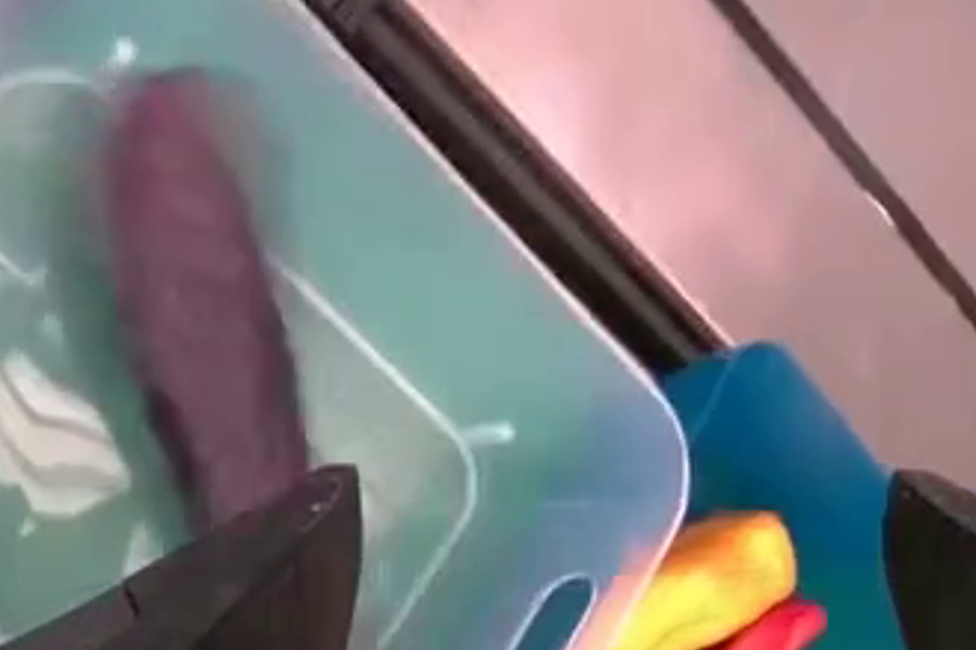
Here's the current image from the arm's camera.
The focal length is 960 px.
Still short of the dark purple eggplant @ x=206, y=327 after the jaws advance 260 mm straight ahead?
no
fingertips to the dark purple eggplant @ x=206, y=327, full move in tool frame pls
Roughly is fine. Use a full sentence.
In the end effector's own frame, reaching the dark purple eggplant @ x=206, y=327 takes a move of 89 mm left, 28 mm down and 143 mm forward.
